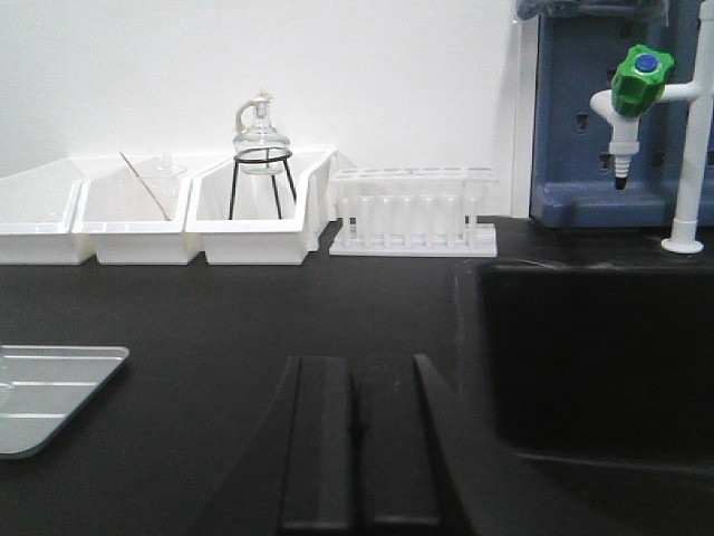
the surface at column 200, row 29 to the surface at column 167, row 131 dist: 16.8 centimeters
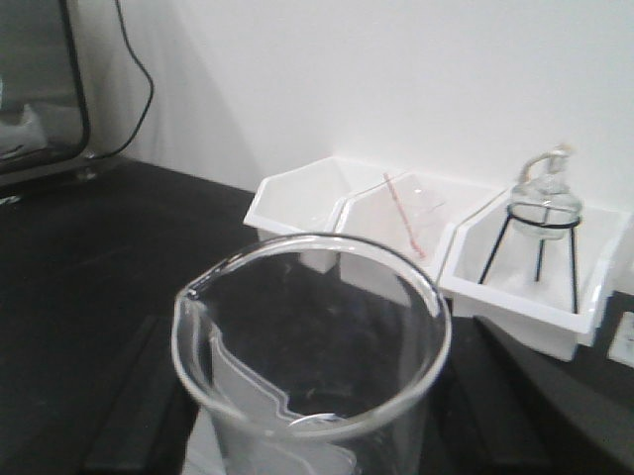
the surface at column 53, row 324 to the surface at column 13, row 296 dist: 10.5 centimeters
